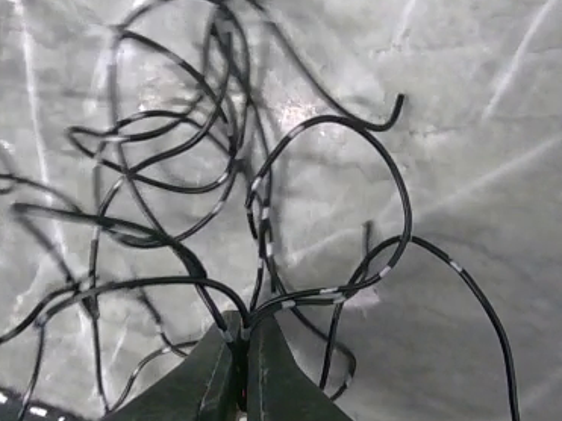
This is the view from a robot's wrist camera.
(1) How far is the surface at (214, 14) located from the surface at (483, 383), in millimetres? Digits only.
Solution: 106
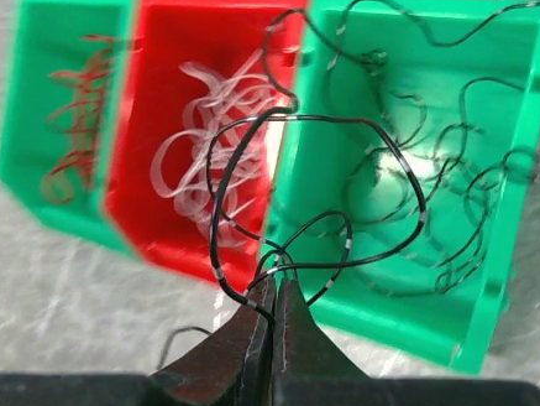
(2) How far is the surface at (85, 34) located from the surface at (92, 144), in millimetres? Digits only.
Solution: 83
